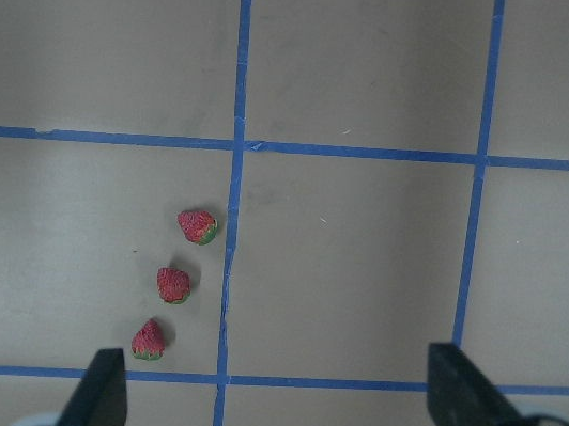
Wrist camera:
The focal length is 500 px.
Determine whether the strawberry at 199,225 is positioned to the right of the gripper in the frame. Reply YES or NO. NO.
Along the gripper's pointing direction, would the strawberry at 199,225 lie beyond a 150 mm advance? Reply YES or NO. YES.
